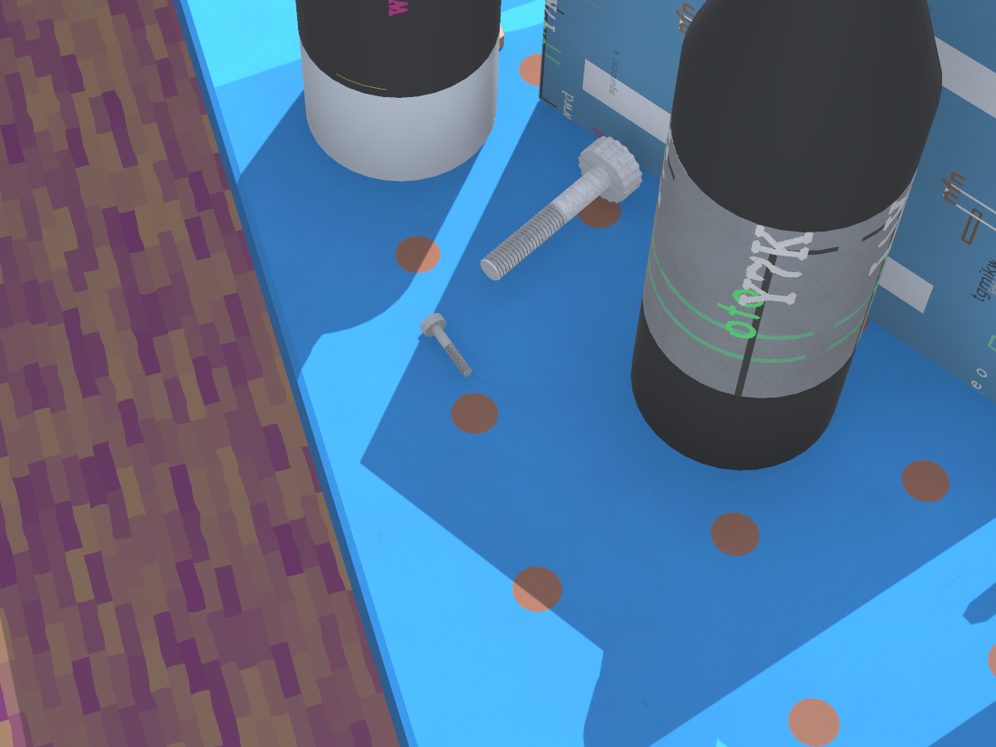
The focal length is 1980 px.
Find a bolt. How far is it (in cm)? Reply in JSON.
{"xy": [598, 178], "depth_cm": 59.1}
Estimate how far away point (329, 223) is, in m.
0.596
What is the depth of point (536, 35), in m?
0.637
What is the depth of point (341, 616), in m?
1.360
